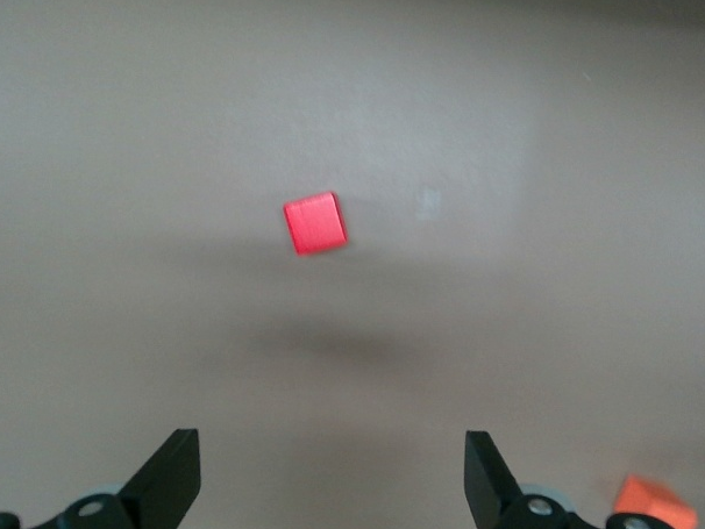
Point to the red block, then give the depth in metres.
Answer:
(314,222), 0.419 metres

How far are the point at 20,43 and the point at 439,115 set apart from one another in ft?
1.35

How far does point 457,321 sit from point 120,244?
0.36m

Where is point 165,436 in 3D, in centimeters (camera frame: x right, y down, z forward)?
(-20.9, 19.3, 50.4)

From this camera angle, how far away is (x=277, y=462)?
1.663 feet

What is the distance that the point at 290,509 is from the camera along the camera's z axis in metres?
0.52

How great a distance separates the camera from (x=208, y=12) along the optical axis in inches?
17.17

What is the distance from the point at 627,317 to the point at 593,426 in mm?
129

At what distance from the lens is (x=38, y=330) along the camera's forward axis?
0.49m

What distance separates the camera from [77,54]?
1.455 ft

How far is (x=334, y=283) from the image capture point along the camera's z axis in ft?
1.56

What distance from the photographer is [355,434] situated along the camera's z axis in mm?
501

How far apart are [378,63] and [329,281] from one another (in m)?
0.22

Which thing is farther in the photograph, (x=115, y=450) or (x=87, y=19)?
(x=115, y=450)

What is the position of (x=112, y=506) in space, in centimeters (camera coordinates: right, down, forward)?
(-5.6, 5.7, 10.5)

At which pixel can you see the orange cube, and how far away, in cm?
(656,506), 46.2 cm

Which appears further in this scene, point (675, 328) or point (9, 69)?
point (675, 328)

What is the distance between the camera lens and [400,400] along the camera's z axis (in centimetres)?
49.5

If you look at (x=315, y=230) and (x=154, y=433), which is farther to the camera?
(x=154, y=433)
